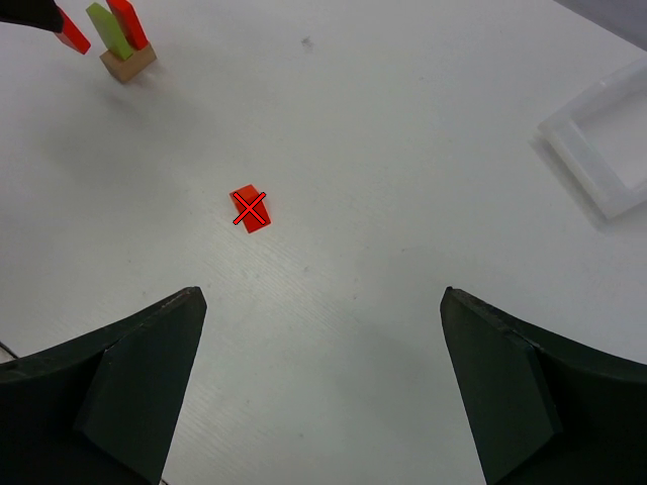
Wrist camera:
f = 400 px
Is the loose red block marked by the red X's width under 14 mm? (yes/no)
no

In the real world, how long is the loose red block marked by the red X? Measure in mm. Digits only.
46

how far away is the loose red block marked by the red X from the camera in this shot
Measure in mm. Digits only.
384

